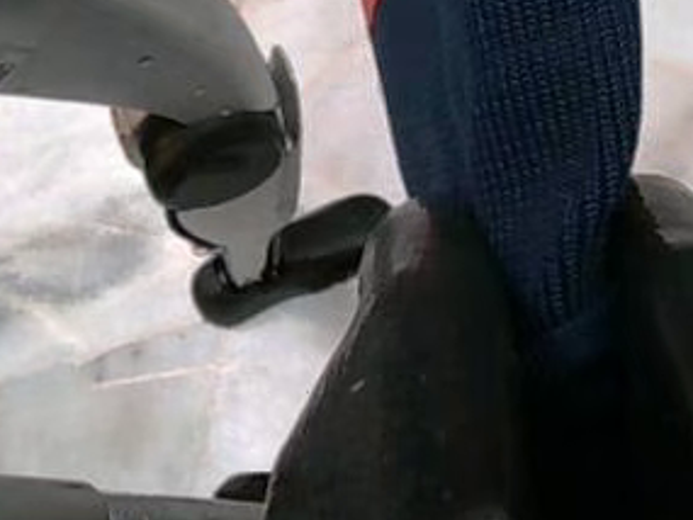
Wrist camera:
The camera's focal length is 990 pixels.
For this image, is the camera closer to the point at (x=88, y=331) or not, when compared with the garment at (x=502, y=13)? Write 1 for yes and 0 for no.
0

